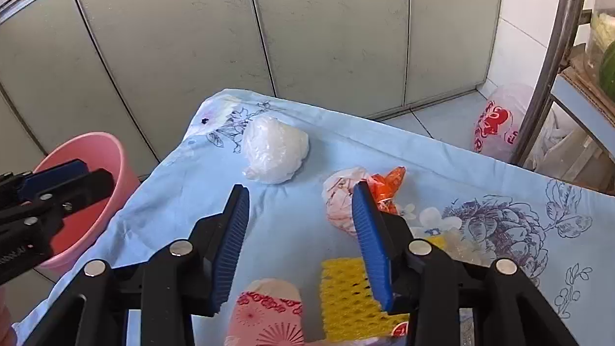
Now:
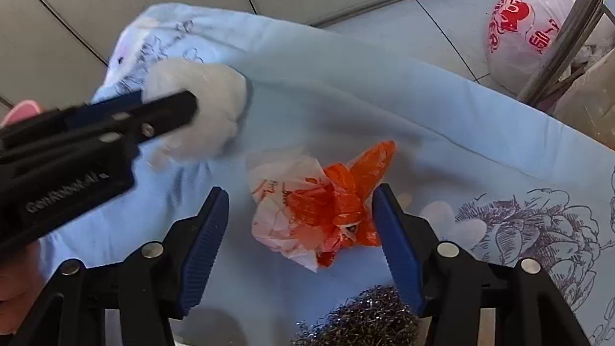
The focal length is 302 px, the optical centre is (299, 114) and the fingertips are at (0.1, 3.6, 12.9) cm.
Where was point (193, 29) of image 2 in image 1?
[271, 107]
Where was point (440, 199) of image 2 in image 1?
[431, 206]
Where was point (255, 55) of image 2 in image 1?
[318, 126]
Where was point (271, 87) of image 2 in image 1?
[326, 144]
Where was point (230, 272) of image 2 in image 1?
[294, 257]
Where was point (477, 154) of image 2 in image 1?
[453, 180]
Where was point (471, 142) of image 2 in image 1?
[448, 174]
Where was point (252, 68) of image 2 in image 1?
[317, 133]
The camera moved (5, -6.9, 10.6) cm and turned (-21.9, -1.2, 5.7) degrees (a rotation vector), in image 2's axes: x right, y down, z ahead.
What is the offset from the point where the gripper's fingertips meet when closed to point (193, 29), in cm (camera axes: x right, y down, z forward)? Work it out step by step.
In image 1: (271, 107)
Lens distortion: too large to triangulate
Estimated depth ≈ 21.5 cm
Right of the camera ≈ -8.2 cm
Down from the camera ≈ -6.5 cm
From the fingertips = (right, down, depth) - fingertips = (-8.2, -6.5, 21.5) - (0.1, 3.6, 12.9) = (-8.3, -10.1, 8.6) cm
Between the fingers? no
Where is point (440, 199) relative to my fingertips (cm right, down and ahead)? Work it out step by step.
In image 1: (431, 206)
Lens distortion: large, but it mostly cancels out here
Without the rotation = (431, 206) rotated by (21.9, 1.2, -5.7) degrees = (437, 75)
Shift in y = 75 - 199 = -124 px
Pixels from centre = 75 - 114 = -39 px
Depth = (focal length · move down - pixels from centre · move ahead) / shift = (302 · (-6.9) - (-39) · 10.6) / (-124) = (-2083.8 - (-413.4)) / (-124) = -1670.4 / (-124) = 13.5 cm
Right of the camera ≈ 7.0 cm
Down from the camera ≈ 4.3 cm
From the fingertips = (right, down, depth) - fingertips = (7.0, 4.3, 13.5) - (0.1, 3.6, 12.9) = (6.9, 0.7, 0.6) cm
Between the fingers? no
